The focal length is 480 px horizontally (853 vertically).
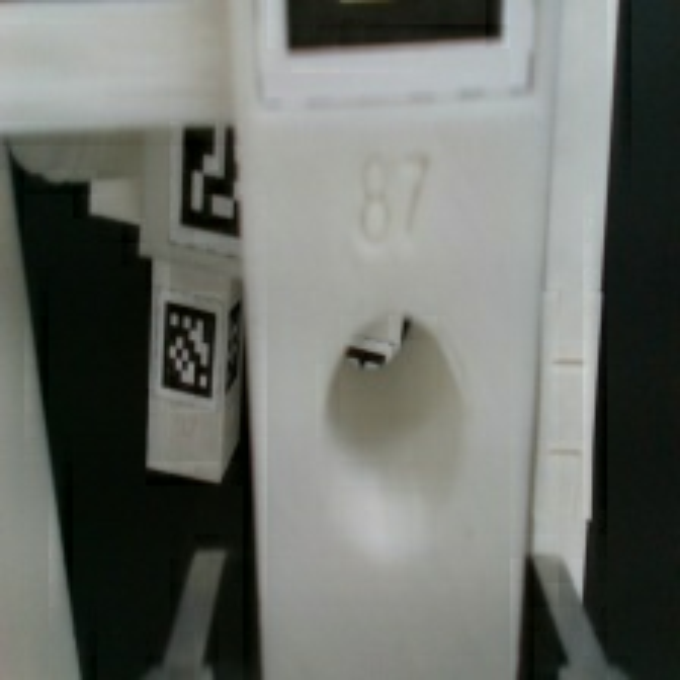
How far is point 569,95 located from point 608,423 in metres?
0.084

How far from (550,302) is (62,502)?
0.225 meters

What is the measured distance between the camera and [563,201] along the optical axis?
0.175 meters

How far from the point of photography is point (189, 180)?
4.48 inches

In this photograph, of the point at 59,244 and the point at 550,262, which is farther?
the point at 59,244

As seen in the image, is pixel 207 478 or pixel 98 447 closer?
pixel 207 478

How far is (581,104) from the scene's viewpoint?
6.75 inches

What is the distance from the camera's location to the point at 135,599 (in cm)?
23.5

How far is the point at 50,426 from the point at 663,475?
27.7 centimetres

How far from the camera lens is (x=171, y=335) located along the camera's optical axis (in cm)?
19.1

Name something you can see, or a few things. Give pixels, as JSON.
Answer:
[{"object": "slab", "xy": [396, 305]}]

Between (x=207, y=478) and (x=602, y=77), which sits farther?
(x=207, y=478)

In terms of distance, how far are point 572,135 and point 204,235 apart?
13.2cm

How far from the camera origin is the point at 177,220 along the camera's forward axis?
11.5 centimetres

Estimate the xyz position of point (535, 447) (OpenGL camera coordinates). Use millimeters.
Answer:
(74, -25, -186)

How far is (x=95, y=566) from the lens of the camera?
0.235 meters

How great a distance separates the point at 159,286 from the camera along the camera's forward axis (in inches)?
7.43

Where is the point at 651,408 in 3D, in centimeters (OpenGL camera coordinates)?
(13.0, -1.8, -20.4)
